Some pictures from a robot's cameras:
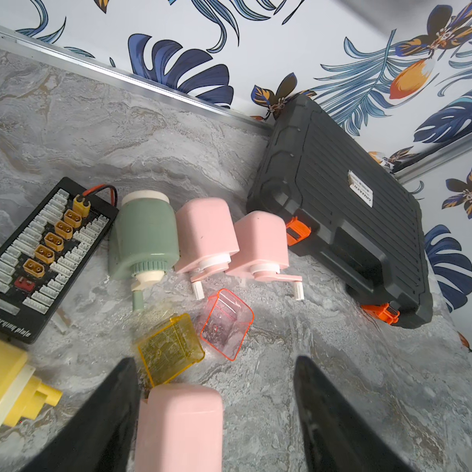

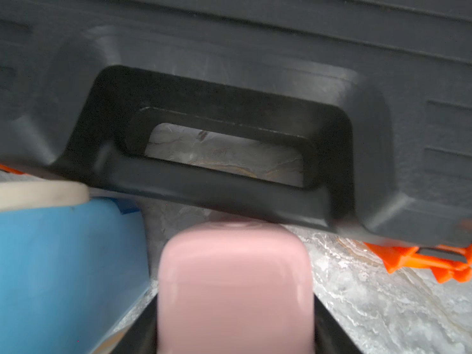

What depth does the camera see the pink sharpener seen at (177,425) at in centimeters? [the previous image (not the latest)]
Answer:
20.1 cm.
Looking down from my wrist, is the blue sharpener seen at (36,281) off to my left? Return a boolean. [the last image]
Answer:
true
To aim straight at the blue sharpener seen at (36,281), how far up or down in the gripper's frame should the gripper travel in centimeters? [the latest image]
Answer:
Around 2.9 cm up, I think.
